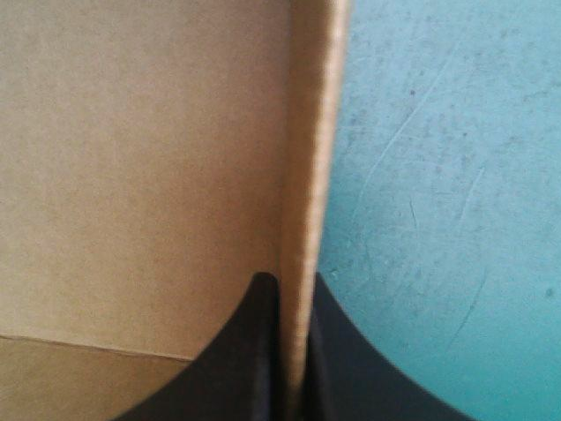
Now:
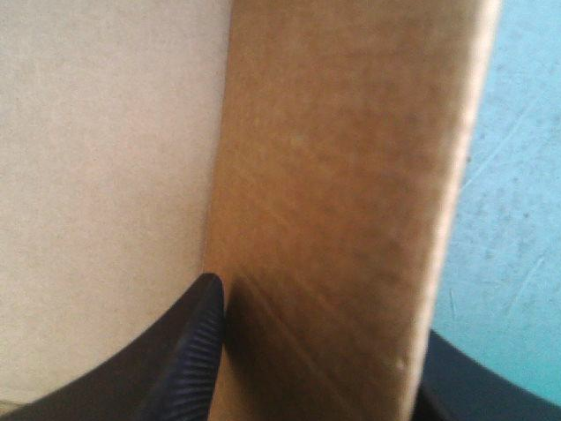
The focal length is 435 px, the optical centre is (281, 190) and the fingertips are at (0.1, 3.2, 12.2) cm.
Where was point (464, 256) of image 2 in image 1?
[418, 172]
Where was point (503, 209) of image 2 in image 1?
[445, 131]
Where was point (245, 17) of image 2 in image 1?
out of view
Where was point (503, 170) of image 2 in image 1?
[441, 99]
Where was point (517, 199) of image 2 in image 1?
[455, 122]
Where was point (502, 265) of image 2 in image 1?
[450, 177]
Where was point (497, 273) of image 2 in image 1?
[446, 184]
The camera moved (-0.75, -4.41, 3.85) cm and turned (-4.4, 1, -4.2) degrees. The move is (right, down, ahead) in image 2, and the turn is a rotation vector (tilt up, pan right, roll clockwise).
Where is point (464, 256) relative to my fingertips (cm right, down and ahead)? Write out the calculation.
Same point in image 1: (418, 172)
Lens distortion: small
Without the rotation = (418, 172) rotated by (4.4, -1, 4.2) degrees = (413, 148)
Disparity in y = 148 - 256 = -108 px
Pixels from centre = 148 - 190 = -42 px
Depth = (focal length × move down - pixels from centre × move ahead) / disparity = (435 × (-4.41) - (-42) × 3.85) / (-108) = (-1918.35 - (-161.7)) / (-108) = -1756.65 / (-108) = 16.3 cm
Right of the camera = (x - centre x) × depth / focal length = (464 - 281) × 16.3 / 435 = 6.9 cm
Down from the camera = (y - centre y) × depth / focal length = (256 - 190) × 16.3 / 435 = 2.5 cm
Offset = (right, down, depth) - fingertips = (6.9, 2.5, 16.3) - (0.1, 3.2, 12.2) = (6.8, -0.7, 4.1) cm
Between the fingers? no
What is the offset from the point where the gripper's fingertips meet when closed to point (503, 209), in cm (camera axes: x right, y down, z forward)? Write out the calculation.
Same point in image 1: (445, 131)
Lens distortion: small
Without the rotation = (445, 131) rotated by (4.4, -1, 4.2) degrees = (443, 109)
Disparity in y = 109 - 209 = -100 px
Pixels from centre = 109 - 190 = -81 px
Depth = (focal length × move down - pixels from centre × move ahead) / disparity = (435 × (-4.41) - (-81) × 3.85) / (-100) = (-1918.35 - (-311.85)) / (-100) = -1606.5 / (-100) = 16.1 cm
Right of the camera = (x - centre x) × depth / focal length = (503 - 281) × 16.1 / 435 = 8.2 cm
Down from the camera = (y - centre y) × depth / focal length = (209 - 190) × 16.1 / 435 = 0.7 cm
Offset = (right, down, depth) - fingertips = (8.2, 0.7, 16.1) - (0.1, 3.2, 12.2) = (8.1, -2.5, 3.9) cm
Between the fingers? no
